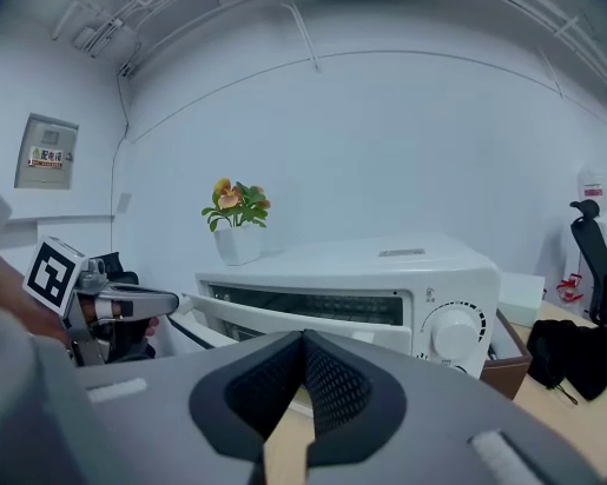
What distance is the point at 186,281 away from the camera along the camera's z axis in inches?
44.17

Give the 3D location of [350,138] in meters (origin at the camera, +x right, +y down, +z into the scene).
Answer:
(0.244, -0.546, 0.842)

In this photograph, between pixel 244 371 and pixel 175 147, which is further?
pixel 175 147

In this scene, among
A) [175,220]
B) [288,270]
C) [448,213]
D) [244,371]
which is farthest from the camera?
[175,220]

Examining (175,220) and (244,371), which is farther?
(175,220)

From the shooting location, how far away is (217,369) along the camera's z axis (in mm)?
61

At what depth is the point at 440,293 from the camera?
0.115 meters

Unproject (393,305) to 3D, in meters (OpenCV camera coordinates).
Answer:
(0.084, 0.059, 0.151)

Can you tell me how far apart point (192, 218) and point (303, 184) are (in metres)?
0.753

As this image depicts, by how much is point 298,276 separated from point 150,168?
1.661 m

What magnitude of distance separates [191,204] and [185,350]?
122.2 centimetres

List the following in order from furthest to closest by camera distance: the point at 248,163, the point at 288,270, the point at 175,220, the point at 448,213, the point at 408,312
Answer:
the point at 175,220
the point at 248,163
the point at 448,213
the point at 288,270
the point at 408,312

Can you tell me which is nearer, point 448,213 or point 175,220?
point 448,213

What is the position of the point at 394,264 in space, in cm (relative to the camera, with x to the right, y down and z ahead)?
(8.3, 2.0, 15.2)

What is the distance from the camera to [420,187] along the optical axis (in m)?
0.797

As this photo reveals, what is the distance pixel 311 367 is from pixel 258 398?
0.036 meters

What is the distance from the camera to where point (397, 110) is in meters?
0.767

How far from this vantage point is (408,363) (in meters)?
0.066

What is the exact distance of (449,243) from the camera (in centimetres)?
18.7

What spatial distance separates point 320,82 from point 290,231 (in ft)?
2.934

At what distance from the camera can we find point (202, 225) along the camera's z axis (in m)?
1.049

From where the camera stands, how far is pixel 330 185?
88.6 centimetres

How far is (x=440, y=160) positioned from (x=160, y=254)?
1.924m
